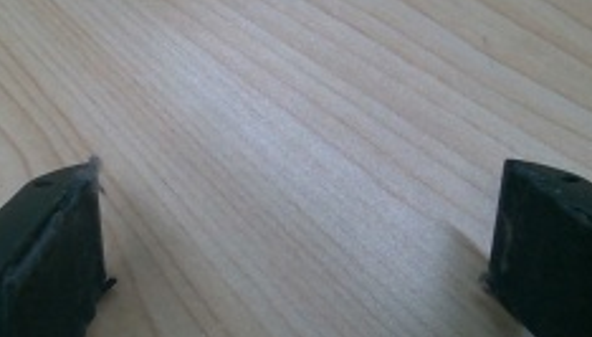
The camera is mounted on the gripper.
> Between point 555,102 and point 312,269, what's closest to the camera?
point 312,269
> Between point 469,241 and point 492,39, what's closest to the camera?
point 469,241
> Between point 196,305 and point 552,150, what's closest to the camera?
point 196,305
